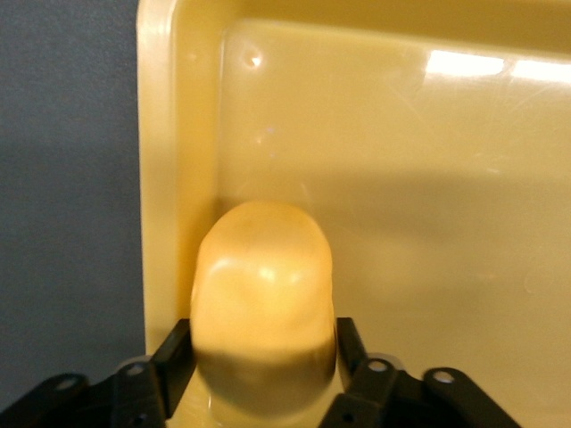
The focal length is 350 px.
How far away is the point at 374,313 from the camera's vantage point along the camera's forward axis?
0.180 metres

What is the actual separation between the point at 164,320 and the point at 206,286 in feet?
0.138

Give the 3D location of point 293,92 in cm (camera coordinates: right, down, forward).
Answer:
(0.2, -5.4, 14.9)

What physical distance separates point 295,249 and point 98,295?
0.383 ft

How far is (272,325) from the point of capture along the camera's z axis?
0.396ft

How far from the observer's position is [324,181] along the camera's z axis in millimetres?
160

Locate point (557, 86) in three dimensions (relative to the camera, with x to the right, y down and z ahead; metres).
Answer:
(0.120, -0.059, 0.154)

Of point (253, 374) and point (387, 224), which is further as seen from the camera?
point (387, 224)

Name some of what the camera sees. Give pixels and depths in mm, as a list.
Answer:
- lumpy yellow potato [263,294]: 118 mm

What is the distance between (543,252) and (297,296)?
141 millimetres

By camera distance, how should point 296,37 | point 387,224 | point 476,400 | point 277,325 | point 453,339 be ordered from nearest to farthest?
point 476,400, point 277,325, point 296,37, point 387,224, point 453,339

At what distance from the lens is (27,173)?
0.517 feet

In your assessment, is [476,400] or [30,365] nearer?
[476,400]

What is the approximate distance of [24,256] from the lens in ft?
0.552

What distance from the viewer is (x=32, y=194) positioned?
0.526 feet

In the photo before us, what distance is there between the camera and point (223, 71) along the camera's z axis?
0.145 metres

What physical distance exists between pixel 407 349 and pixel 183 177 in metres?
0.146

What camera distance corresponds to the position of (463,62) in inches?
5.88
